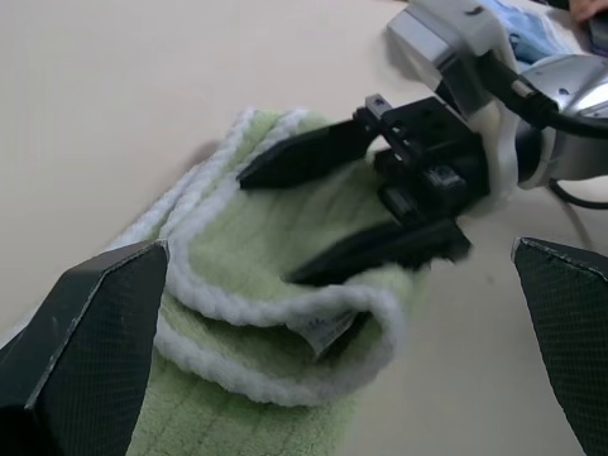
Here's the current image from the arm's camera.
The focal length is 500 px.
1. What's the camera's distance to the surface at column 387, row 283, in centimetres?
Roughly 17.7 cm.
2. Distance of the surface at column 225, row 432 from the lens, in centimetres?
Roughly 15.9 cm.
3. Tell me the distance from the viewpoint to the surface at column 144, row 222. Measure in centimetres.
Roughly 22.1 cm.
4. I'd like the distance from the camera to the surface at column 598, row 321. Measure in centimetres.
Roughly 7.4 cm.
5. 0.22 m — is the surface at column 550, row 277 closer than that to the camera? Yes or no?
Yes.
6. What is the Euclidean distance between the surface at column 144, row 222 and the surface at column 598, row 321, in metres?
Roughly 0.187 m.
